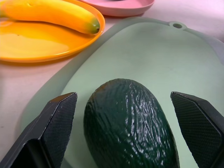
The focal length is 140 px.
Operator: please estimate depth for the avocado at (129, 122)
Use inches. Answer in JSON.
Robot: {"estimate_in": 3.1}
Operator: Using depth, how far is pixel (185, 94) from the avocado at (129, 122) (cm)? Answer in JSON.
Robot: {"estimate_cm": 4.1}
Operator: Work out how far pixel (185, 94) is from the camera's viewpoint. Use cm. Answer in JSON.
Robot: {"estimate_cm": 8.8}
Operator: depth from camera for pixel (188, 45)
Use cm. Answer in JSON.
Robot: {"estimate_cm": 21.5}
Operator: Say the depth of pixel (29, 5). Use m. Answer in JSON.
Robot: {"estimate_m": 0.189}
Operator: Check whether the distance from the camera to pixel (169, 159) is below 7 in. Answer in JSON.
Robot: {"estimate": true}
